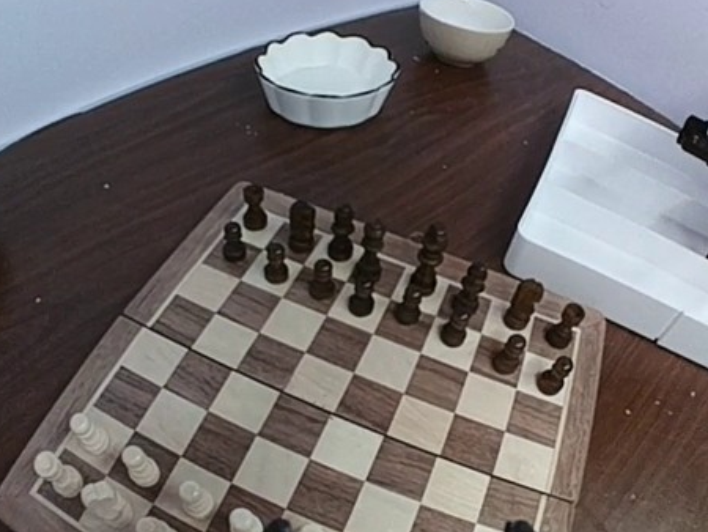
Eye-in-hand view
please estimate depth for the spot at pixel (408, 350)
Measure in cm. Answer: approx. 31.0 cm
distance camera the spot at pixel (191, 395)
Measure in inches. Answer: approx. 11.0 in
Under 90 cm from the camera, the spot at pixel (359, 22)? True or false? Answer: true
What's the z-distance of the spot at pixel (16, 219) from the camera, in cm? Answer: approx. 38.8 cm
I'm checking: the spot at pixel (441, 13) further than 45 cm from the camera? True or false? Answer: true
